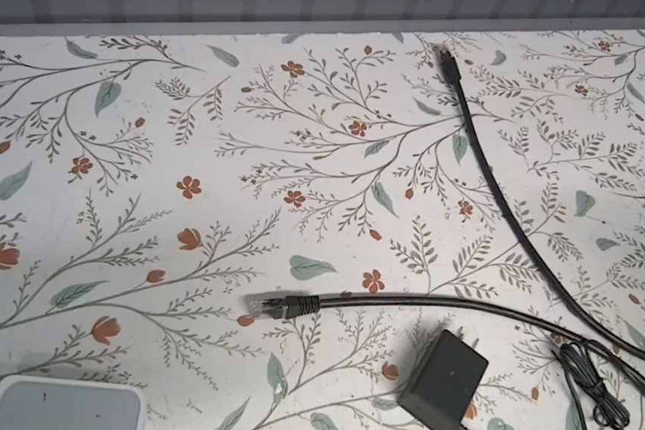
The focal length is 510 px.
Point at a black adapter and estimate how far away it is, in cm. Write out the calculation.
Position in the image: (437, 395)
Edge pixels: (421, 422), (470, 347)
Size in the image = sqrt((470 - 421)**2 + (422 - 347)**2) = 90 px
True size ~ 5.3 cm
Depth = focal length * true size / size in the image = 510 * 5.3 / 90 = 30.0 cm
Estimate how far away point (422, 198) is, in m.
0.400
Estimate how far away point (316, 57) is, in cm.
44.5
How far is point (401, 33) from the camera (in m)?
0.492
